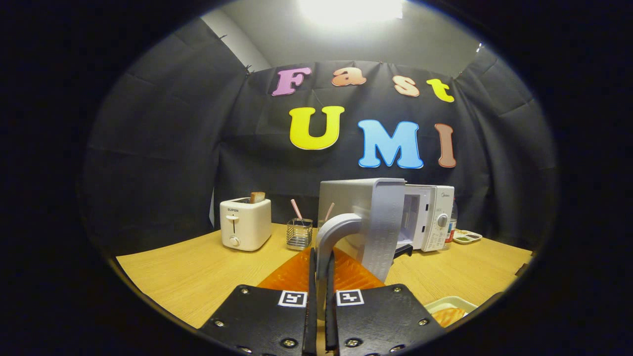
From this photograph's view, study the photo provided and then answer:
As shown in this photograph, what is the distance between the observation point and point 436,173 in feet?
2.31

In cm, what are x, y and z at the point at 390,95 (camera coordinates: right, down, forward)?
(41.9, -61.1, 76.7)

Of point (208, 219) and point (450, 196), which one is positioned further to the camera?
point (208, 219)

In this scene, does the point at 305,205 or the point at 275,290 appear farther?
the point at 305,205

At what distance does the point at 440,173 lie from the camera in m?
0.70

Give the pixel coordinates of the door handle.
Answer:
[326, 237]

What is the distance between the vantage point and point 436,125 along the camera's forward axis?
702 mm

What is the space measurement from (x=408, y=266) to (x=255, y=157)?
0.89 metres

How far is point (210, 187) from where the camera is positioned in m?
0.80

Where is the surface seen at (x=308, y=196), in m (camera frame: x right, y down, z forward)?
(-0.063, 0.066, 0.801)

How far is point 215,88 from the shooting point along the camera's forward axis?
0.68 m

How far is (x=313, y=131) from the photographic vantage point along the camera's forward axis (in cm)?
81.6

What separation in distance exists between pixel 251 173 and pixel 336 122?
0.56 meters

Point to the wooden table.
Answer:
[198, 276]

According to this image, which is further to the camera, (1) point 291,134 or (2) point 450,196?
(1) point 291,134

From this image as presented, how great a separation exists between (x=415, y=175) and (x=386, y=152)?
7.96 inches

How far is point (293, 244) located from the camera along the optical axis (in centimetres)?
47.3

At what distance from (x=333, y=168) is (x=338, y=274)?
714mm

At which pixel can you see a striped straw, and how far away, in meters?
[295,207], 0.579 meters

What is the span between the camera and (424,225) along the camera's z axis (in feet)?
1.32
